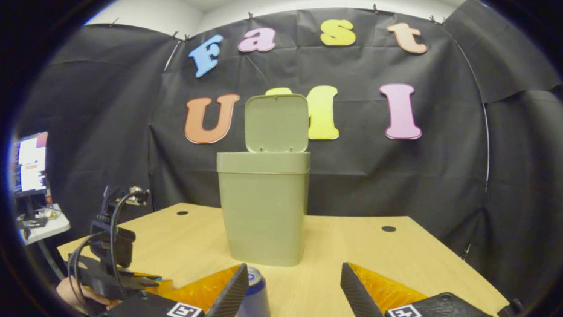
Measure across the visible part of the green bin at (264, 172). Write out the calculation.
Real size ≈ 19.4 cm
Opposite edges: (219, 180), (307, 180)
Size in the image = 307 − 219 = 88 px
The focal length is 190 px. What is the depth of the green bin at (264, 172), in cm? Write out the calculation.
Distance from the camera = focal length × real size ÷ size in the image = 190 × 19.4 ÷ 88 = 41.9 cm
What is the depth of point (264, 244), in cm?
43.0
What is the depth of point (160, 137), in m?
0.890
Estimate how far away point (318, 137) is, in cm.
85.2
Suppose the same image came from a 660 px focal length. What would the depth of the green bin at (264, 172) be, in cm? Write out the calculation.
Distance from the camera = focal length × real size ÷ size in the image = 660 × 19.4 ÷ 88 = 145.5 cm
